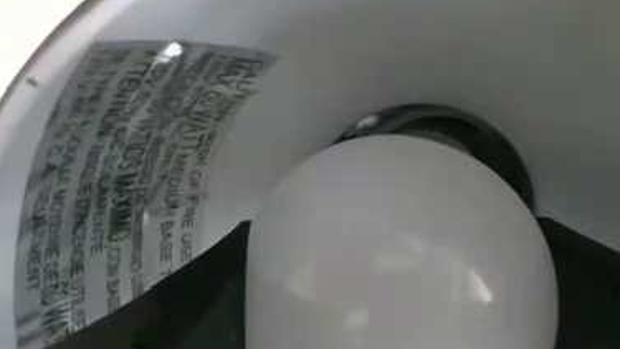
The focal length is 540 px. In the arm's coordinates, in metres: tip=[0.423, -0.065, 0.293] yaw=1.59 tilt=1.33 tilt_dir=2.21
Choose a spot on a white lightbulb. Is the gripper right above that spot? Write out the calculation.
White lightbulb: at (402, 308)
Where the gripper would land: (197, 244)
Error right in the picture: about -0.029 m, after correcting for the viewing angle (in raw pixels, the point is right of the landing spot)
Error up in the picture: about -0.011 m
Picture right, in the arm's axes = (cos(yaw), sin(yaw)) = (cos(1.59), sin(1.59)) = (-0.019, 1.000)
Picture up, in the arm's axes = (-sin(yaw), cos(yaw)) = (-1.000, -0.019)
Move = error right * picture right + error up * picture up = -0.029 * (-0.019, 1.000) + (-0.011) * (-1.000, -0.019) = (0.012, -0.029) m
Target = tip + move = (0.423, -0.065) + (0.012, -0.029) = (0.435, -0.094) m
Distance to move = sqrt(0.012^2 + (-0.029)^2) = 0.031 m
Lined up (within 0.02 m)? 0.031 >= 0.02, so no
